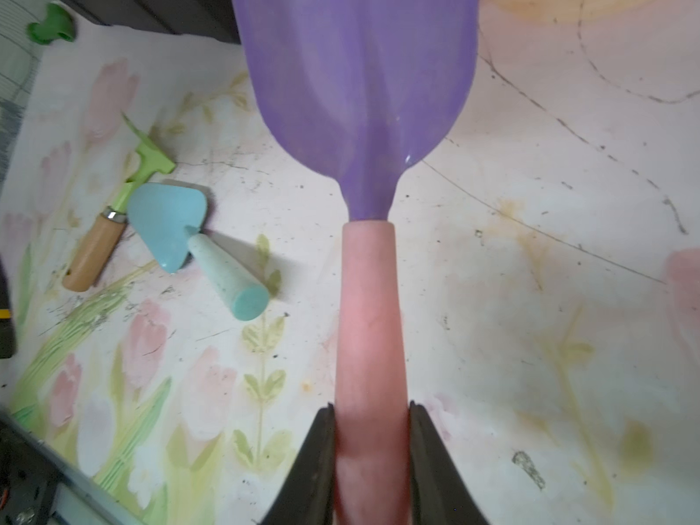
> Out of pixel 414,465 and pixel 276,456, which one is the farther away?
pixel 276,456
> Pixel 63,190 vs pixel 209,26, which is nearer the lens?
pixel 209,26
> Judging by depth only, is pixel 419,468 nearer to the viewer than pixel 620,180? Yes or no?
Yes.
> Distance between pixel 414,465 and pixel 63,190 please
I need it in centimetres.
53
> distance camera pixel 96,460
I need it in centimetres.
29
